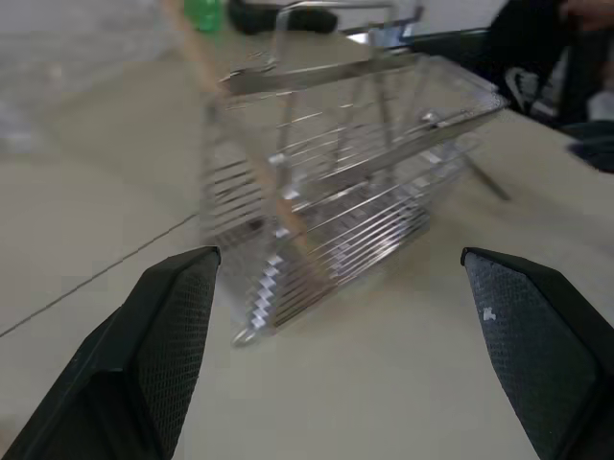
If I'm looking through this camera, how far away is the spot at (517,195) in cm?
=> around 42.6 cm
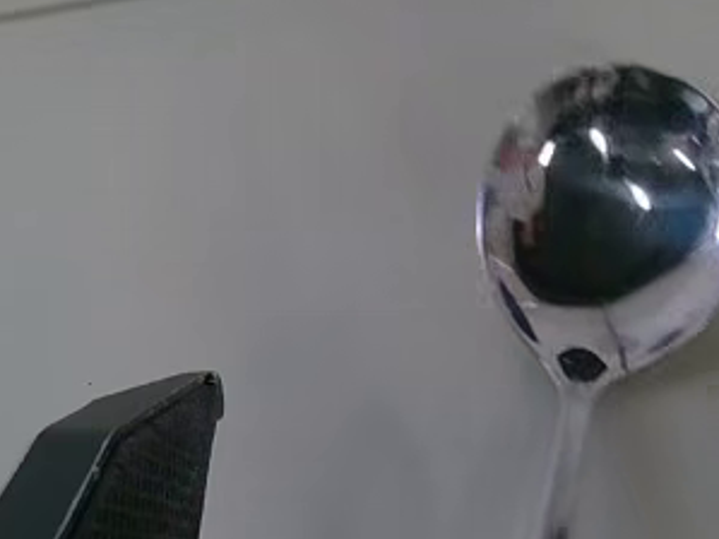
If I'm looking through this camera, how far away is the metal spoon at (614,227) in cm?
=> around 13.1 cm
